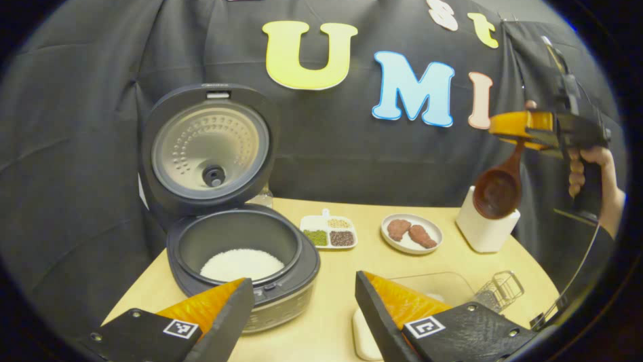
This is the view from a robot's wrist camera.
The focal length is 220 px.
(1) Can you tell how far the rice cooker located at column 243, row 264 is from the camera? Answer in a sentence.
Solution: Measured from the camera, the rice cooker located at column 243, row 264 is 39.3 cm away.
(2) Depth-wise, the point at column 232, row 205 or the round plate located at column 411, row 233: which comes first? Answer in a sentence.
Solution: Between the point at column 232, row 205 and the round plate located at column 411, row 233, the one closer to the camera is the point at column 232, row 205.
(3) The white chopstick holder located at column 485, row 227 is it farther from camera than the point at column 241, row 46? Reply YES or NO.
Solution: NO
